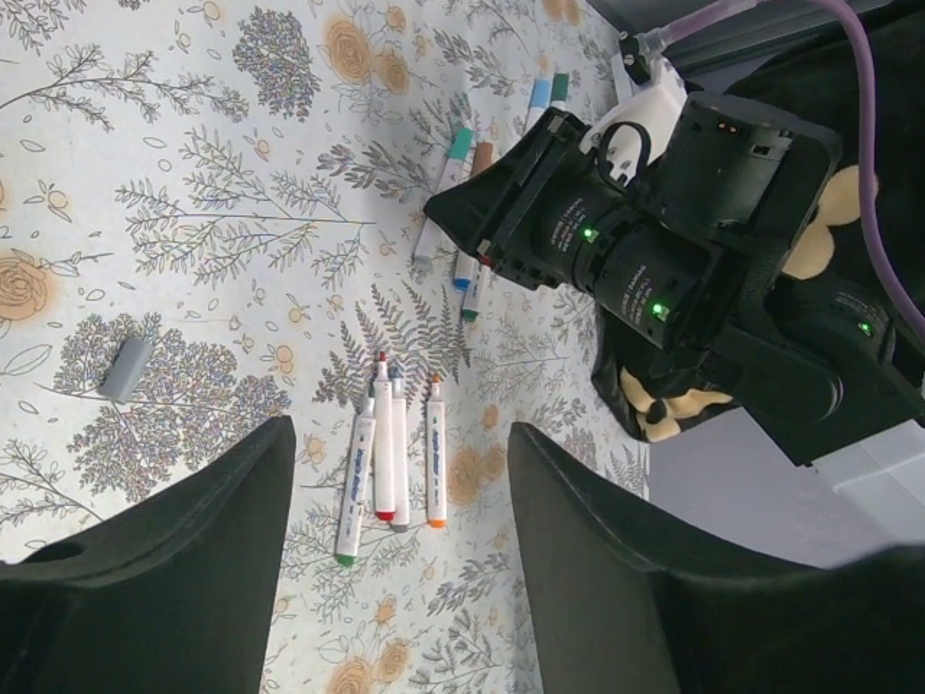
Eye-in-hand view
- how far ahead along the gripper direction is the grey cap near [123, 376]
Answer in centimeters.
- 9.5 cm
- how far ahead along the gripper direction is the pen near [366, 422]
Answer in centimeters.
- 14.0 cm
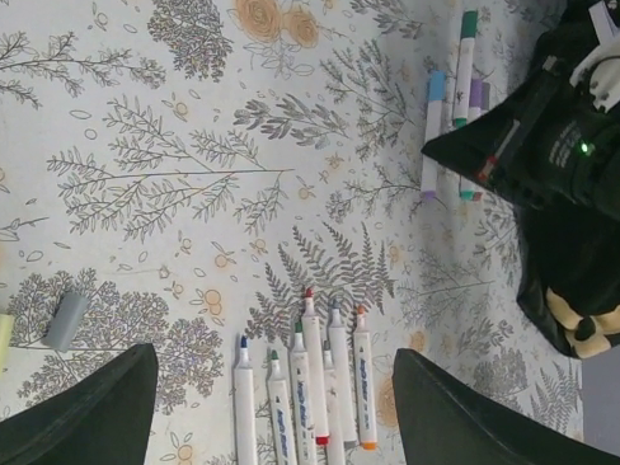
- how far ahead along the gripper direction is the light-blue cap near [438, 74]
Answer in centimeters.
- 39.3 cm
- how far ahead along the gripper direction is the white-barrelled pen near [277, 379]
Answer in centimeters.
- 10.9 cm
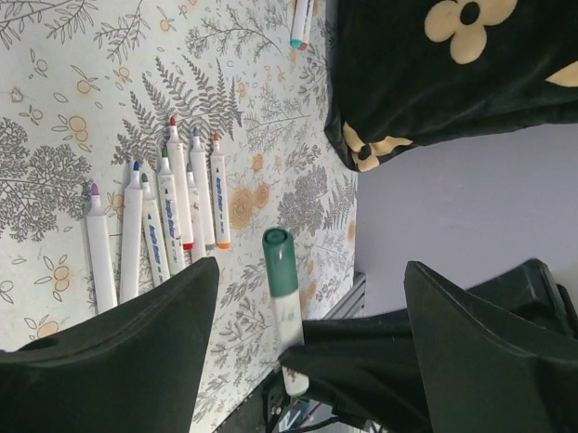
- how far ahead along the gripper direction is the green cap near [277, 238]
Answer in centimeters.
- 1.2 cm
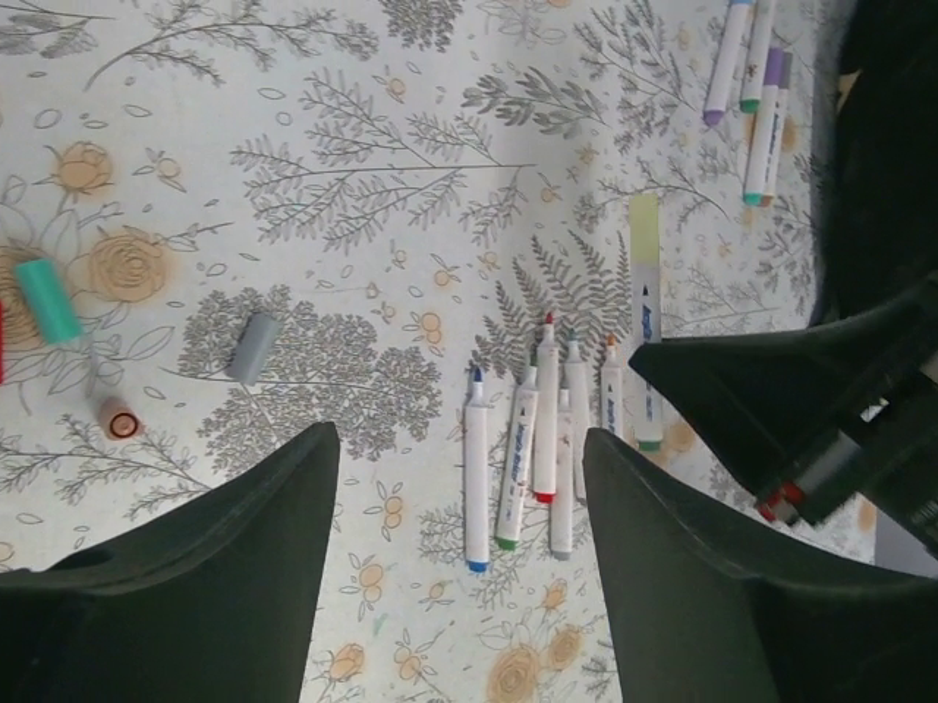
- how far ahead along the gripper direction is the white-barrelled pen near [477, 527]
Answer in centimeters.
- 6.9 cm
